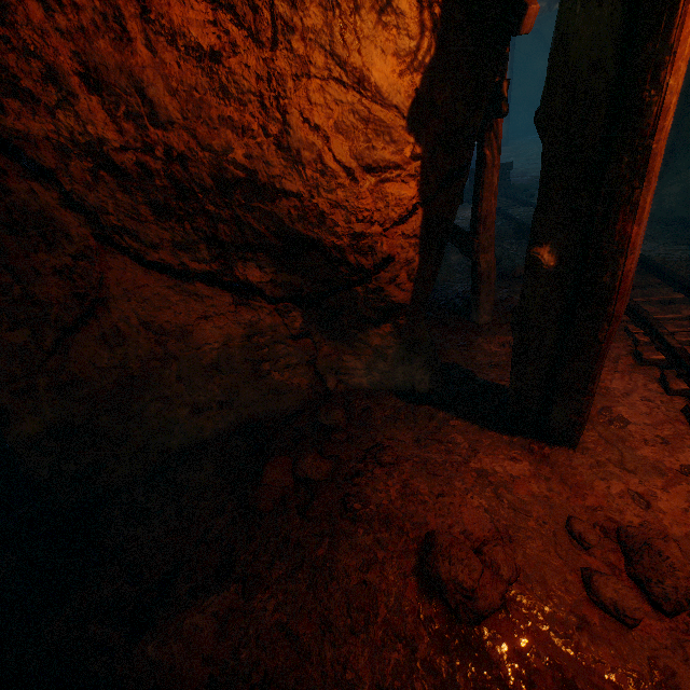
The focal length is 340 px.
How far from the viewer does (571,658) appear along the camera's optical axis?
5.28ft

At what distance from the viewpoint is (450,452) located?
2.72 m

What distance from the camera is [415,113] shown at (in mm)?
2002

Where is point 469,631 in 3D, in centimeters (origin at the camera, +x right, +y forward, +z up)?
(62, 171, -142)

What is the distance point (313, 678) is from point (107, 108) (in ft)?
10.1

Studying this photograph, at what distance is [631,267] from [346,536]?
7.20ft

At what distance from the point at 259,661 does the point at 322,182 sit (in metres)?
2.63

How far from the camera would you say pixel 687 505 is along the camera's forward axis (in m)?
2.13

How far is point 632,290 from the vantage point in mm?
4281

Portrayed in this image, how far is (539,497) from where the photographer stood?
2295 millimetres

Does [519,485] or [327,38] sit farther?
[519,485]

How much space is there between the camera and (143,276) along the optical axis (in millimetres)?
2477

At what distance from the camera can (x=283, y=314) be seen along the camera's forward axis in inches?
112

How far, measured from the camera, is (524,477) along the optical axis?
243 cm

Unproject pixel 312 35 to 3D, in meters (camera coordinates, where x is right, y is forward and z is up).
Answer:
(-0.16, 1.67, 1.50)

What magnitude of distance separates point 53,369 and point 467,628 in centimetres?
309

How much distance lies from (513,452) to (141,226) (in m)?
3.10

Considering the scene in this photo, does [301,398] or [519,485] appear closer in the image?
[519,485]

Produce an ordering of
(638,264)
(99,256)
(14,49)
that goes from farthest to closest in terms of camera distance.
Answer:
(638,264) > (99,256) > (14,49)

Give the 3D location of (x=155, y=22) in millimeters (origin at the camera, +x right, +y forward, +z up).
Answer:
(-903, 1646, 1541)

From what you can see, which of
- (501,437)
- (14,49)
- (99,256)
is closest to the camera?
(14,49)

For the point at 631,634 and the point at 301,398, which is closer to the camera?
the point at 631,634

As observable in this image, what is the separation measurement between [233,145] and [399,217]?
3.57 feet
